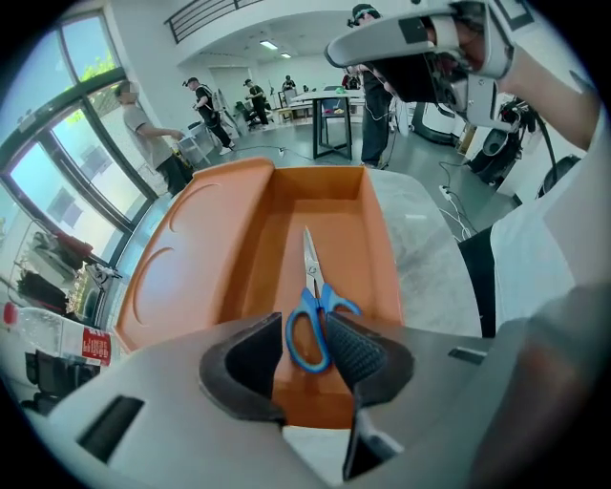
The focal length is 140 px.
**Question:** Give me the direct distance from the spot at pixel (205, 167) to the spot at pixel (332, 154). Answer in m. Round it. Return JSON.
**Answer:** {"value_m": 2.31}

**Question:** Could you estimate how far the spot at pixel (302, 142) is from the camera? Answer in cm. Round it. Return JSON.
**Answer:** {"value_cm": 207}

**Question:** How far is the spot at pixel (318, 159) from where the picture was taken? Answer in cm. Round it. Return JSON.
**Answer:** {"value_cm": 166}

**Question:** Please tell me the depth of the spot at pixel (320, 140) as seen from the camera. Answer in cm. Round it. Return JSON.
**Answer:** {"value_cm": 180}

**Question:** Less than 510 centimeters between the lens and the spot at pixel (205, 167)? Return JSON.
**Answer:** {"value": true}

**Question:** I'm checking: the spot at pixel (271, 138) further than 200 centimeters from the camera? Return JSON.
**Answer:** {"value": true}

